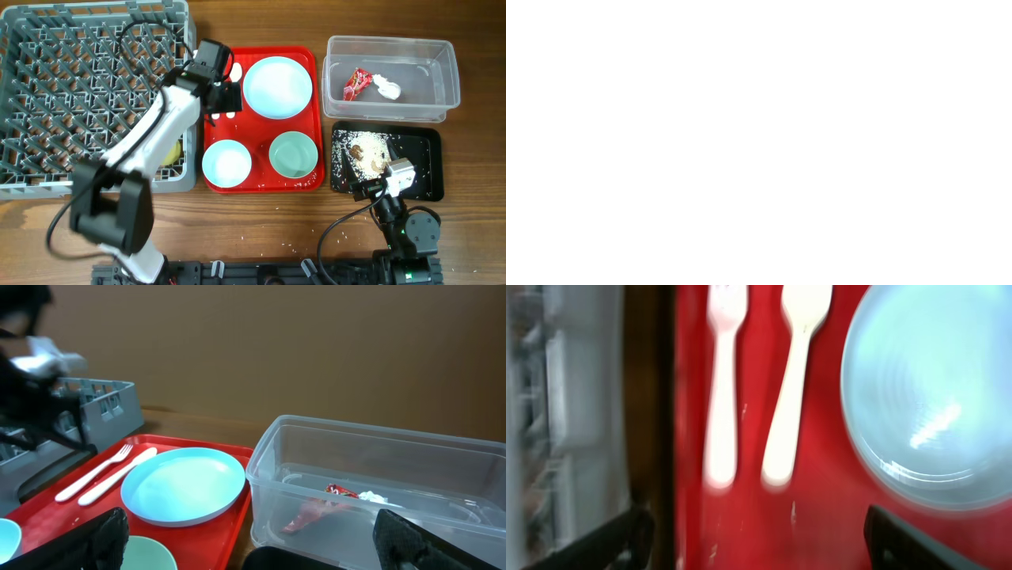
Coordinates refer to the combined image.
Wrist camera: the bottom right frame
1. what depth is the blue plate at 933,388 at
Approximately 7.5 in
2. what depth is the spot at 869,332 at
Approximately 7.1 in
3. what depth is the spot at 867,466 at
Approximately 7.6 in
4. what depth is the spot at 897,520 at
Approximately 3.1 in
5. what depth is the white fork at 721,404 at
Approximately 6.8 in
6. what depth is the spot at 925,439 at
Approximately 7.6 in
